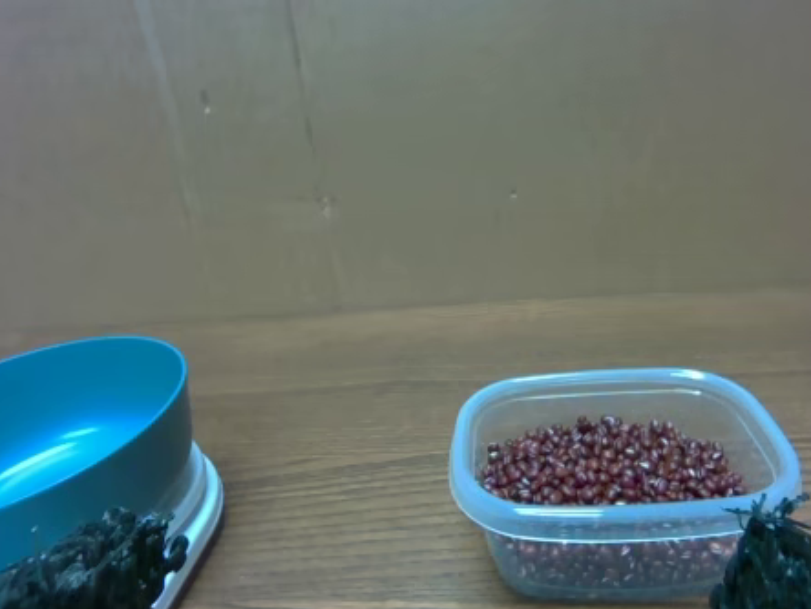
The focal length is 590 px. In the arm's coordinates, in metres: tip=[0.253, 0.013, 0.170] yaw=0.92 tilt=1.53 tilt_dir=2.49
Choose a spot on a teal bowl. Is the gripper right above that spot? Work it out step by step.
Teal bowl: pixel (30, 448)
Spot straight below the gripper: below the image
Error right in the image ≈ -0.281 m
Error up in the image ≈ 0.224 m
Image right, in the arm's axes = (cos(yaw), sin(yaw)) = (cos(0.92), sin(0.92)) = (0.606, 0.796)
Image up, in the arm's axes = (-sin(yaw), cos(yaw)) = (-0.796, 0.606)
Move = error right · image right + error up · image up = -0.281 · (0.606, 0.796) + 0.224 · (-0.796, 0.606) = (-0.349, -0.088) m
New position = tip + move = (0.253, 0.013) + (-0.349, -0.088) = (-0.096, -0.075) m
Length of the move = √((-0.349)² + (-0.088)²) = 0.360 m
Lined up (within 0.02 m)? 0.360 ≥ 0.02, so no
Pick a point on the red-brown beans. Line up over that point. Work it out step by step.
Red-brown beans: pixel (605, 456)
Spot straight below the gripper: below the image
Error right in the image ≈ 0.066 m
Error up in the image ≈ 0.180 m
Image right, in the arm's axes = (cos(yaw), sin(yaw)) = (cos(0.92), sin(0.92)) = (0.606, 0.796)
Image up, in the arm's axes = (-sin(yaw), cos(yaw)) = (-0.796, 0.606)
Move = error right · image right + error up · image up = 0.066 · (0.606, 0.796) + 0.180 · (-0.796, 0.606) = (-0.103, 0.162) m
New position = tip + move = (0.253, 0.013) + (-0.103, 0.162) = (0.150, 0.175) m
Length of the move = √((-0.103)² + 0.162²) = 0.192 m
Lined up already (within 0.02 m)? 0.192 ≥ 0.02, so no
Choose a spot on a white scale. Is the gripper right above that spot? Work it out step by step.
White scale: pixel (196, 518)
Spot straight below the gripper: below the image
Error right in the image ≈ -0.165 m
Error up in the image ≈ 0.184 m
Image right, in the arm's axes = (cos(yaw), sin(yaw)) = (cos(0.92), sin(0.92)) = (0.606, 0.796)
Image up, in the arm's axes = (-sin(yaw), cos(yaw)) = (-0.796, 0.606)
Move = error right · image right + error up · image up = -0.165 · (0.606, 0.796) + 0.184 · (-0.796, 0.606) = (-0.246, -0.020) m
New position = tip + move = (0.253, 0.013) + (-0.246, -0.020) = (0.007, -0.007) m
Length of the move = √((-0.246)² + (-0.020)²) = 0.247 m
Lined up (within 0.02 m)? 0.247 ≥ 0.02, so no
